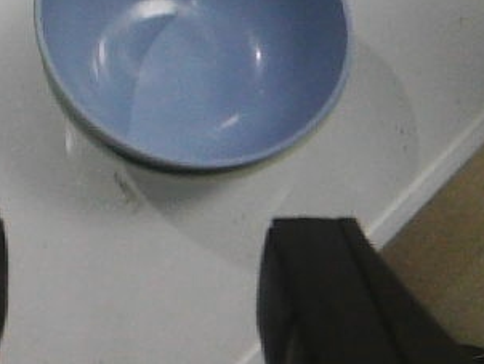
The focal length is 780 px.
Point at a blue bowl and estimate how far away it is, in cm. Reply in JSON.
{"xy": [191, 24], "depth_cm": 38.4}
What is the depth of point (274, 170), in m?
0.37
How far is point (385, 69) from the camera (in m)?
0.39
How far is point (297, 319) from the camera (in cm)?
9.3
